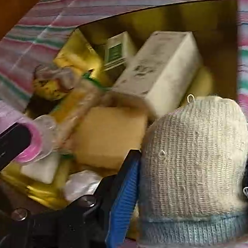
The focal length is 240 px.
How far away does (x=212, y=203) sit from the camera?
8.6cm

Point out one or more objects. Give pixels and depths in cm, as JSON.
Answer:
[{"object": "cream knit sock", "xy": [195, 158], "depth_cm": 9.6}]

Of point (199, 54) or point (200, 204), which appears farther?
point (199, 54)

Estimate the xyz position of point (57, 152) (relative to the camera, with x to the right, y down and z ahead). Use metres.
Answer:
(-0.085, 0.037, 0.297)

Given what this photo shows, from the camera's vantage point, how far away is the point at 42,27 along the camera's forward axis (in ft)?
2.007

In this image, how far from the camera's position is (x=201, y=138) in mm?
99

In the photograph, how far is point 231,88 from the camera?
0.242 m

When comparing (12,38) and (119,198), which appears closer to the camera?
(119,198)

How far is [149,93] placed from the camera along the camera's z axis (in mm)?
224

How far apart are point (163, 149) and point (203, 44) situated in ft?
0.777

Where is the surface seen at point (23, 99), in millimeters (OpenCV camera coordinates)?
(-205, -42, 454)

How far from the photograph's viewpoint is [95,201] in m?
0.087

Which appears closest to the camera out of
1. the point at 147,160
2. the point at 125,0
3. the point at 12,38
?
the point at 147,160

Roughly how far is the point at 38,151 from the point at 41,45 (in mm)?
434

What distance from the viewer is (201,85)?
0.264 meters

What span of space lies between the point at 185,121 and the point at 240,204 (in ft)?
0.145

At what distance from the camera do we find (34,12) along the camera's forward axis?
74.8 cm

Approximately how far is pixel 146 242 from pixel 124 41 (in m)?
0.288
